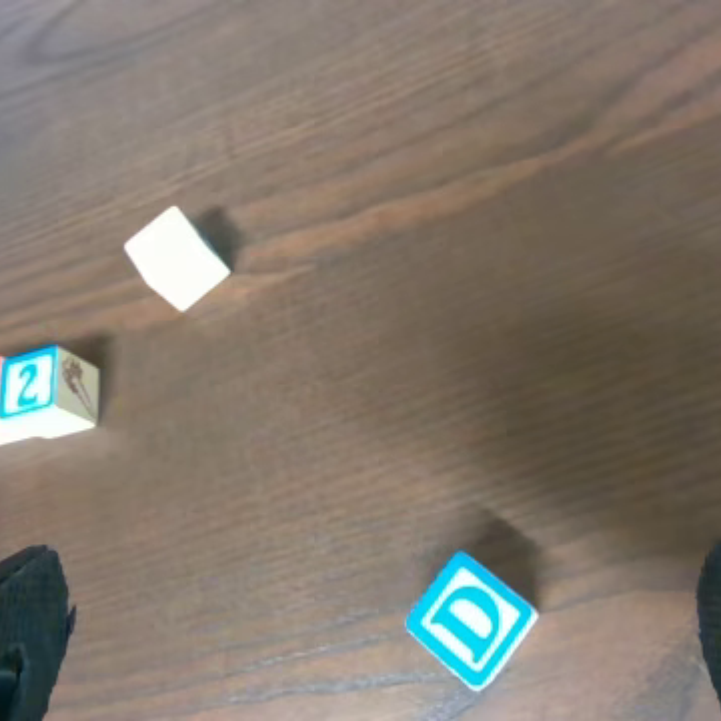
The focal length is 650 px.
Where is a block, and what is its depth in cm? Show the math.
Pixel: (469, 621)
Endpoints: (429, 589), (510, 654)
Span in pixels = √((510 - 429)² + (654 - 589)²) = 104 px
Physical span ≈ 3.0 cm
Distance = focal length · physical span / span in pixels = 650 · 3.0 / 104 = 18.8 cm
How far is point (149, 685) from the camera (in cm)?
24.9
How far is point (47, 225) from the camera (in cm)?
36.0
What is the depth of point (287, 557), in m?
0.253
